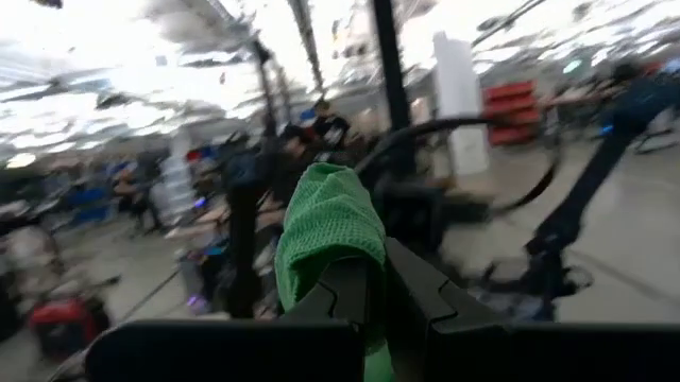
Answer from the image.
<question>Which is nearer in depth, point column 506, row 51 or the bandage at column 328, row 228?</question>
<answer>the bandage at column 328, row 228</answer>
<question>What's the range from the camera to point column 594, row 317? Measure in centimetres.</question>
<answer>178.4 centimetres</answer>
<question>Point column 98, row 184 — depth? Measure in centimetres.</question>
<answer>414.2 centimetres</answer>
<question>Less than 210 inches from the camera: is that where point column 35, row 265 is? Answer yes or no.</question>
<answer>yes</answer>
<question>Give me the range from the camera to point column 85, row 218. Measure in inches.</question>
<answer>162.0 inches</answer>
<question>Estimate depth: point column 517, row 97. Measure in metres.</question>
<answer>4.030 metres</answer>
